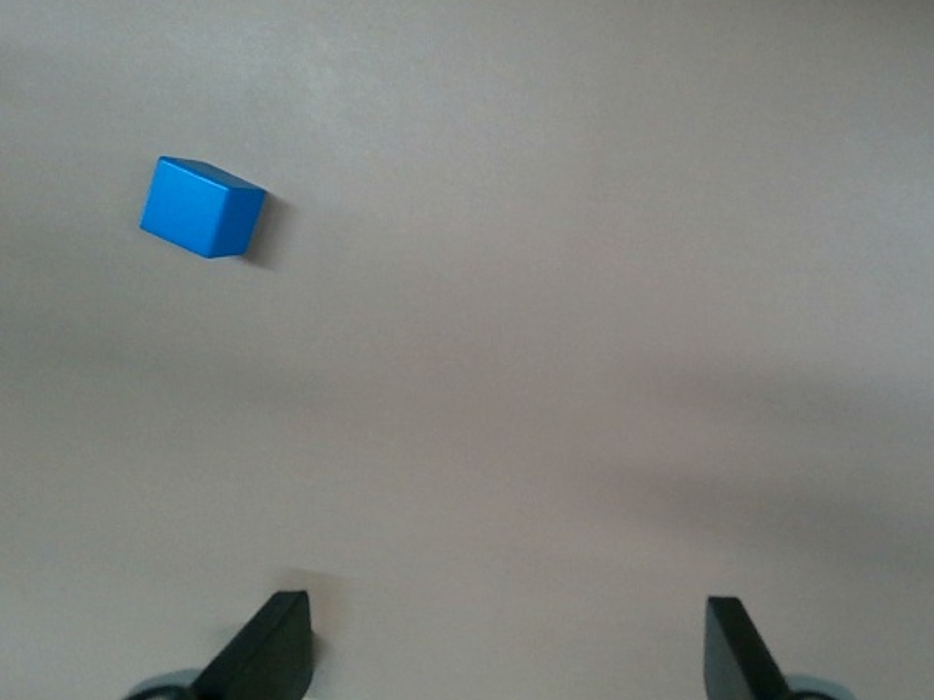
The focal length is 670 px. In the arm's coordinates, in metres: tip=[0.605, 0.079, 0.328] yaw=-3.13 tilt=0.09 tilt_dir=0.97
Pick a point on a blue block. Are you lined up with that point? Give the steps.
Blue block: pixel (202, 209)
Spot straight below the gripper: (565, 361)
Gap right in the picture ~ -0.230 m
Gap up in the picture ~ 0.111 m
Picture right, in the arm's axes = (cos(yaw), sin(yaw)) = (cos(-3.13), sin(-3.13)) = (-1.000, -0.012)
Picture up, in the arm's axes = (-sin(yaw), cos(yaw)) = (0.012, -1.000)
Move = gap right * picture right + gap up * picture up = -0.230 * (-1.000, -0.012) + 0.111 * (0.012, -1.000) = (0.231, -0.108) m
Goal = tip + move = (0.605, 0.079) + (0.231, -0.108) = (0.836, -0.029) m
Length of the move = sqrt(0.231**2 + (-0.108)**2) = 0.255 m
Lined up (within 0.02 m)? 0.255 >= 0.02, so no
